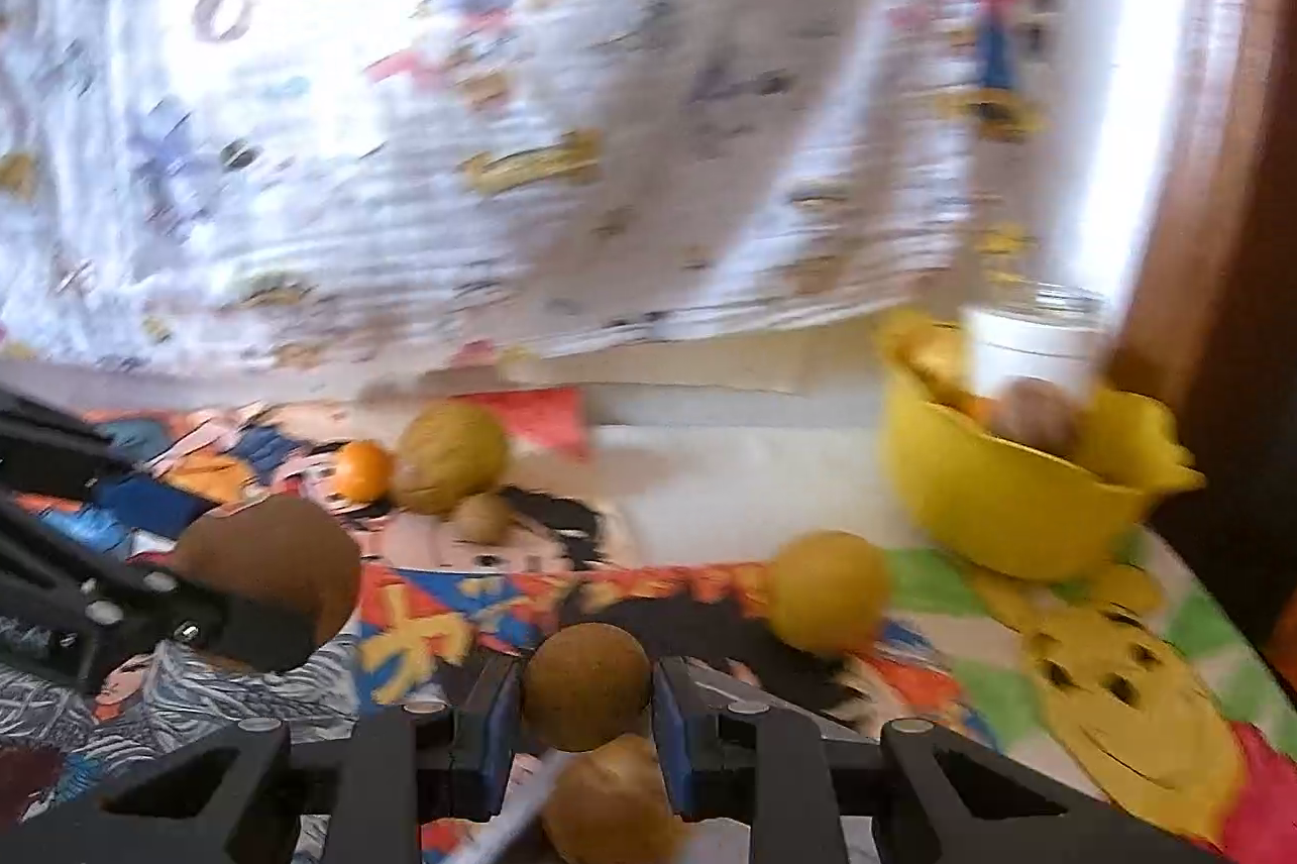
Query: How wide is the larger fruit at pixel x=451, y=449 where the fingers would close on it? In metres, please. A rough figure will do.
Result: It measures about 0.06 m.
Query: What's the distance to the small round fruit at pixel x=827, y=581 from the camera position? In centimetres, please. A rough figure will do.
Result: The camera is 31 cm from the small round fruit at pixel x=827, y=581.
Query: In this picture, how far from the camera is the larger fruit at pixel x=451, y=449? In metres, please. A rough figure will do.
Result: Close to 0.37 m.
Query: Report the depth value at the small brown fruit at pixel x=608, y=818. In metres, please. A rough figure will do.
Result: 0.22 m.
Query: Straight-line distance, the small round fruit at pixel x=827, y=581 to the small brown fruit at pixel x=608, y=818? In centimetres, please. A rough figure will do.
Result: About 15 cm, straight-line.
